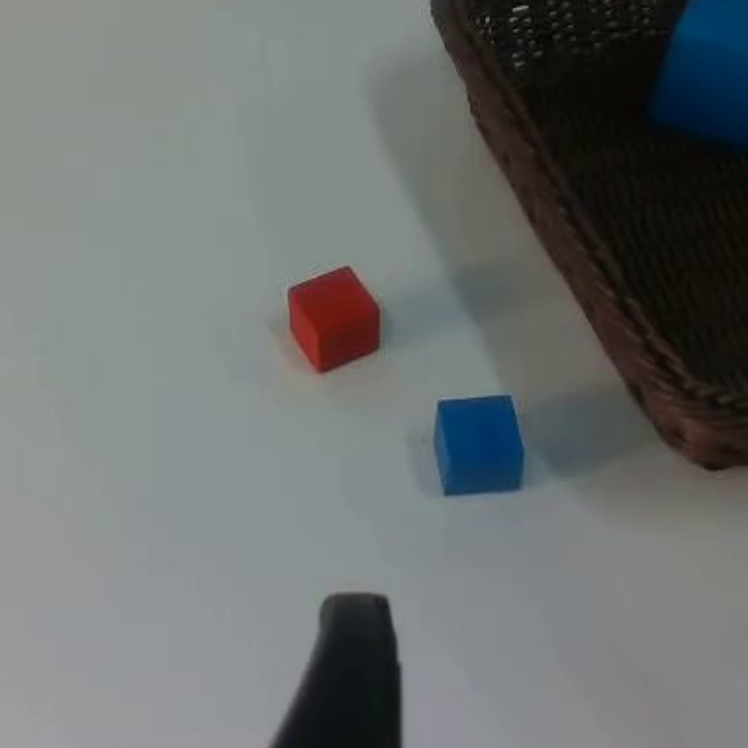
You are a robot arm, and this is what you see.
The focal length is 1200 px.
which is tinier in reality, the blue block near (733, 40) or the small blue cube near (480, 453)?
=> small blue cube
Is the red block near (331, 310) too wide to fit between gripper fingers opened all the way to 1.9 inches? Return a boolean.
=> false
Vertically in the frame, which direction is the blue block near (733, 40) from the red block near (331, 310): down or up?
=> up
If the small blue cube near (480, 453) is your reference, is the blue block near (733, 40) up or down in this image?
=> up
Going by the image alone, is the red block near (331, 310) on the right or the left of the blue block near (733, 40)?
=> left
